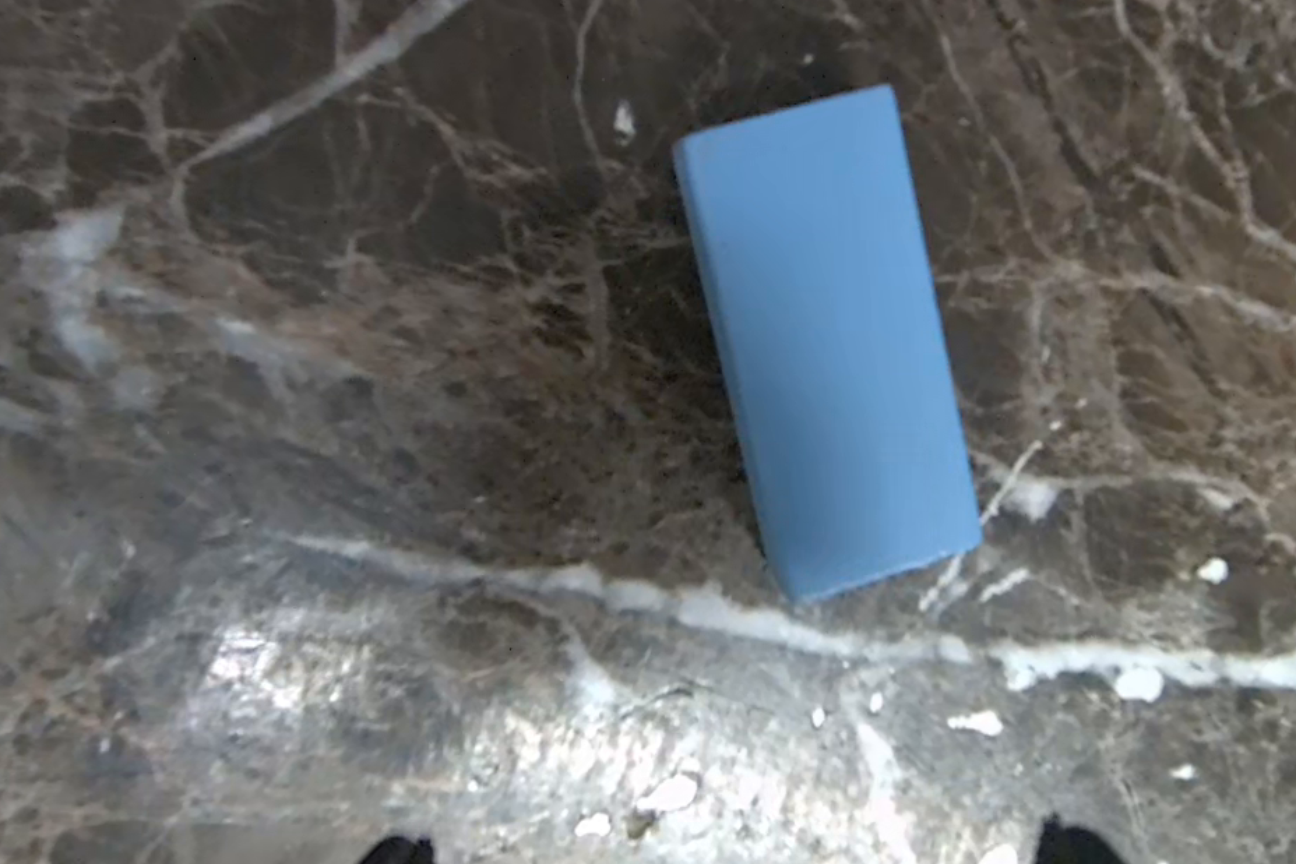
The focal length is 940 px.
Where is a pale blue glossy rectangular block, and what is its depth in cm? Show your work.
Position in the image: (827, 342)
Edges: (781, 110), (882, 580)
Size in the image = sqrt((882 - 781)**2 + (580 - 110)**2) = 481 px
True size ~ 6.0 cm
Distance = focal length * true size / size in the image = 940 * 6.0 / 481 = 11.7 cm
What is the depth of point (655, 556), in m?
0.138
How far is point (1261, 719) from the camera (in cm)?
15.5
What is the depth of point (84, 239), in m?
0.123
